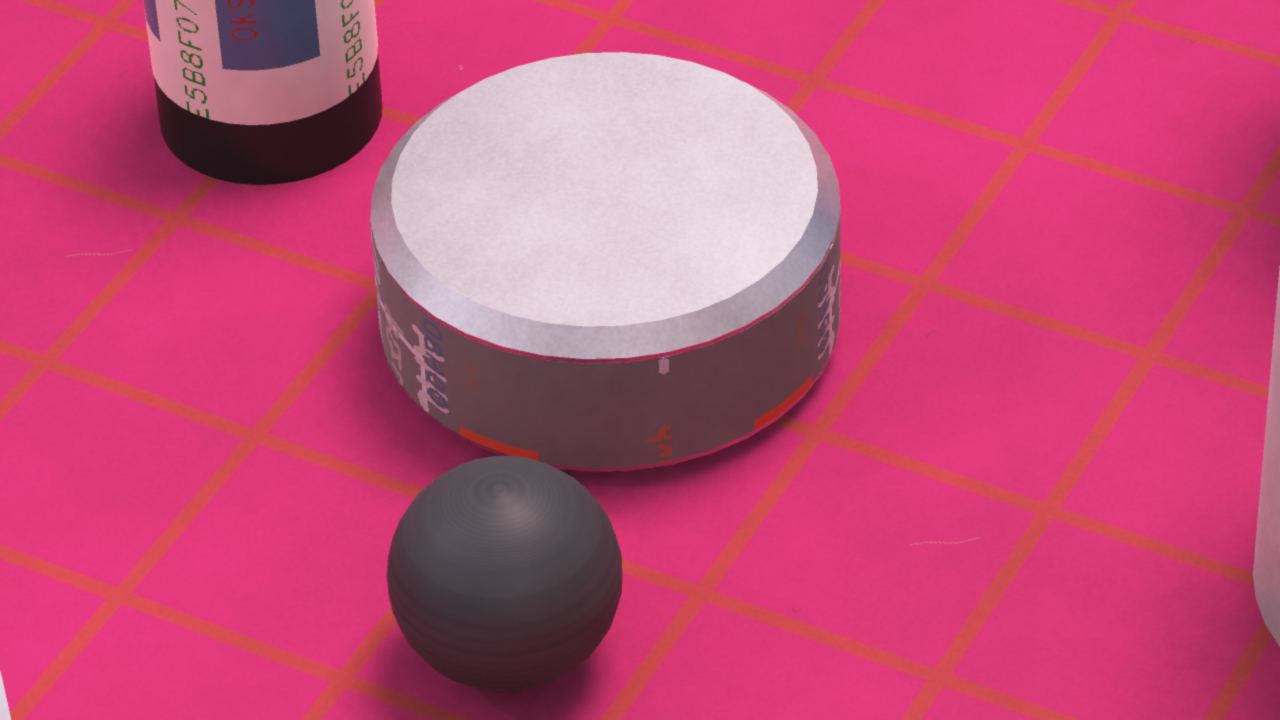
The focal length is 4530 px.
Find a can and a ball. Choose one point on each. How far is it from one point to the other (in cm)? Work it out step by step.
Can: at (607, 261), depth ≈ 80.0 cm
Ball: at (504, 574), depth ≈ 74.4 cm
Difference across the image ≈ 5.5 cm
Depth difference = 80.0 − 74.4 = 5.6 cm
Distance = √(difference across the image² + depth difference²) = √(5.5² + 5.6²) = 7.8 cm
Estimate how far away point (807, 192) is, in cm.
81.2
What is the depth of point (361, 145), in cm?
88.0
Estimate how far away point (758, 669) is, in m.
0.773
